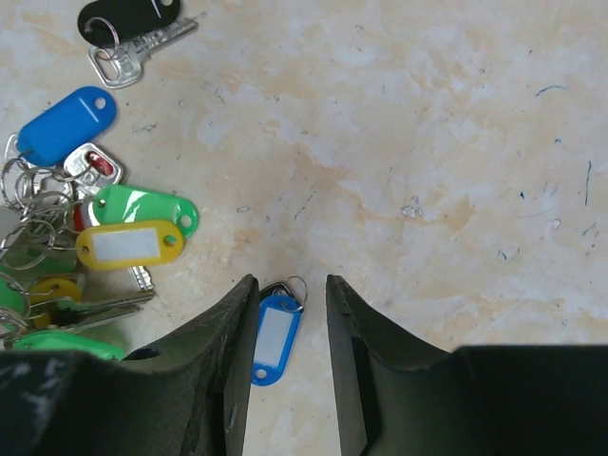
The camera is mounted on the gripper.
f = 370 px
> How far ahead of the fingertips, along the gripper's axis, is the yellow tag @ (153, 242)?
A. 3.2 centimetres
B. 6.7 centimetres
A
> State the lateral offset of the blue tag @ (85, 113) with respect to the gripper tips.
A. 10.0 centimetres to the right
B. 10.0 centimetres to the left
B
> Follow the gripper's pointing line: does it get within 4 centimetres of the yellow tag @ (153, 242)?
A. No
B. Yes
A
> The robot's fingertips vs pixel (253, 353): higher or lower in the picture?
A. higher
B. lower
A
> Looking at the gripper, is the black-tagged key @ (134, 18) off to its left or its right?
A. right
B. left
B
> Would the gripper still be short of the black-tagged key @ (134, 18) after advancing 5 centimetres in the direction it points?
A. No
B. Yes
B
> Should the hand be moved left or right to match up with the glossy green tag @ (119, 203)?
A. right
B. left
B
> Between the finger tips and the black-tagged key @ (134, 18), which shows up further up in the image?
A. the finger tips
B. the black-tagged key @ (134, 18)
B
